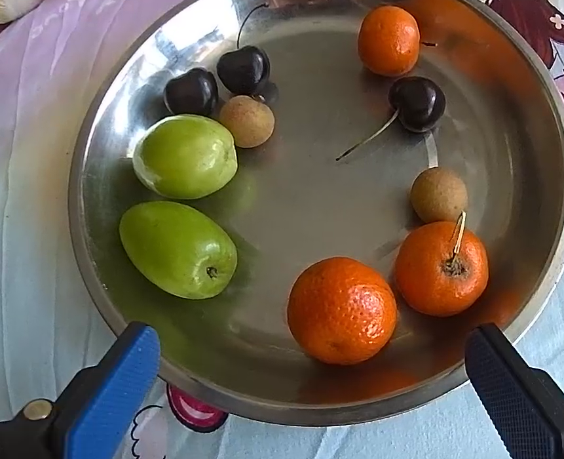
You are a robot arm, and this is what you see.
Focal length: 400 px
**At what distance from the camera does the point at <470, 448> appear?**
~5.2 inches

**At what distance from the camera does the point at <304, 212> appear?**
~7.2 inches

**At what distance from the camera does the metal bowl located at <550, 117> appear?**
~5.7 inches

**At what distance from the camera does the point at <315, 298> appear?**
~5.4 inches

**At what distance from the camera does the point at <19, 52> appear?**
~10.3 inches

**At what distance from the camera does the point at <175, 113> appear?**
~7.8 inches

